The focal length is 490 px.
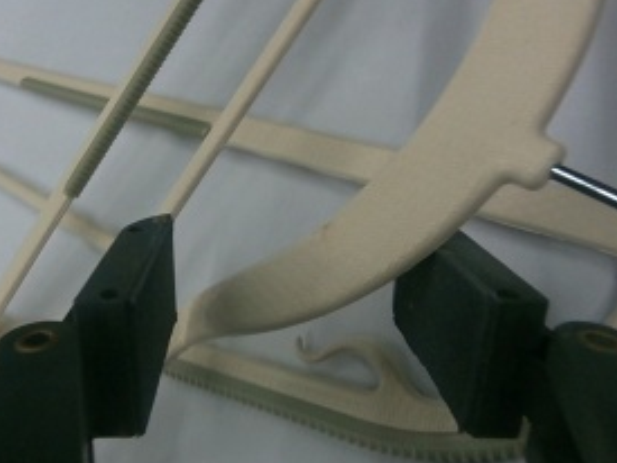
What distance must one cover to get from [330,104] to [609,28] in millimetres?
78

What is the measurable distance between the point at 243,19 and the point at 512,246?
0.470 ft

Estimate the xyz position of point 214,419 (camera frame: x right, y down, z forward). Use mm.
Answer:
(-27, 53, 138)

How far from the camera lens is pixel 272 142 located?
0.166 m

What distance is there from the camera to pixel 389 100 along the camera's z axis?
157 millimetres

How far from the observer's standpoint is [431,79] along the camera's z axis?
154mm

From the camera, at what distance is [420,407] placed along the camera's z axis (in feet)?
0.382

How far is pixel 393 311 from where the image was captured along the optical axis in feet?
0.384

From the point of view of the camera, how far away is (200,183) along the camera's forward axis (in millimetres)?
175

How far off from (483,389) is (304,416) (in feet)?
0.207

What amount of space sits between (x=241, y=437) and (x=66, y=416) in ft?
0.294

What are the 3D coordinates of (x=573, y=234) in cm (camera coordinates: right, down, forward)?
(6.0, 0.1, 11.9)

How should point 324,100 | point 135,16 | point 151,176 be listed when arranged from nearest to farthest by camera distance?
1. point 324,100
2. point 151,176
3. point 135,16

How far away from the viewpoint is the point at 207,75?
19.7 cm

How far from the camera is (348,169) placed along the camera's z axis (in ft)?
0.491

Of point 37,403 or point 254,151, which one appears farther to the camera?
point 254,151

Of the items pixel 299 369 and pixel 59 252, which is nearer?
pixel 299 369

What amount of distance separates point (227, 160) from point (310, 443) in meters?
0.098

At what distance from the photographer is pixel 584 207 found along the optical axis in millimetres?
121

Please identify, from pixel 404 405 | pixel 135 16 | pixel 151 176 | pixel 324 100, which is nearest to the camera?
pixel 404 405

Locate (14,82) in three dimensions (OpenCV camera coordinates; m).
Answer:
(-0.172, -0.088, 0.263)

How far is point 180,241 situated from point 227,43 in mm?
89
